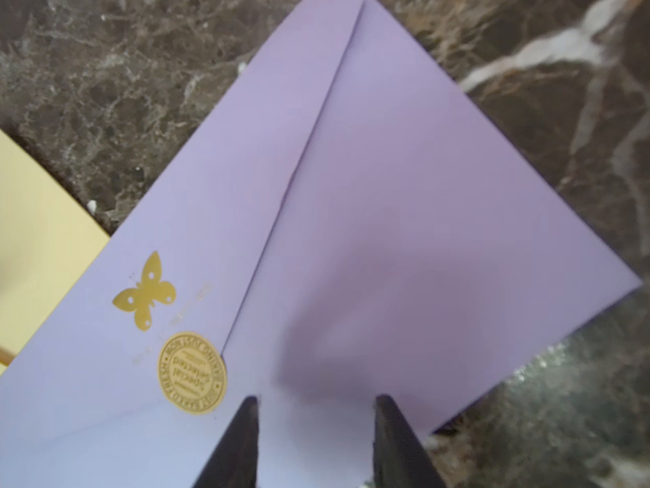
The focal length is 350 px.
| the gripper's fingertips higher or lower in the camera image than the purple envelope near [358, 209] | Lower |
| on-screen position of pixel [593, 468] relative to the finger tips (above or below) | Below |
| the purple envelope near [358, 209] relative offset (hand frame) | Right: 0.5 in, up: 1.8 in, forward: 1.1 in |
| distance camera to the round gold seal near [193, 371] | 4.7 in |
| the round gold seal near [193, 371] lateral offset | Left: 1.7 in |
